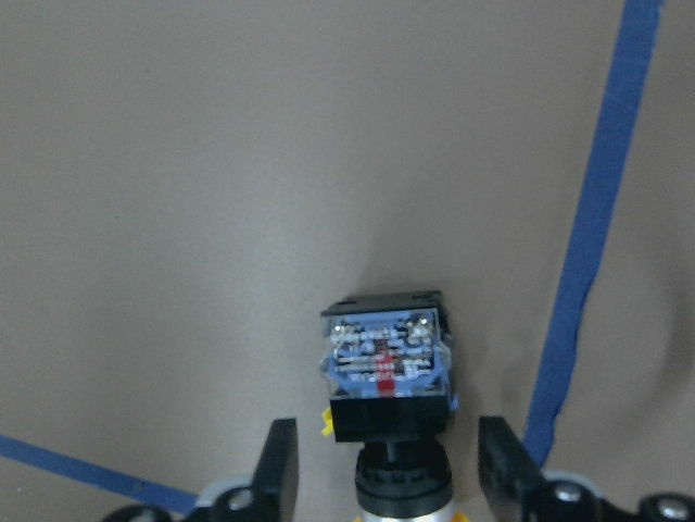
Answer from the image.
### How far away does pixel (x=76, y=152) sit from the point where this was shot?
0.182 meters

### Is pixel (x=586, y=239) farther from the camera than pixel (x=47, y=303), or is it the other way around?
pixel (x=47, y=303)

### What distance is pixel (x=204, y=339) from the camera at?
0.181 meters

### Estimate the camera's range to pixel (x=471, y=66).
0.148 meters

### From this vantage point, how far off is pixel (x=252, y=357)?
0.178 meters

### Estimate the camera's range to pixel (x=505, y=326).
0.157 meters

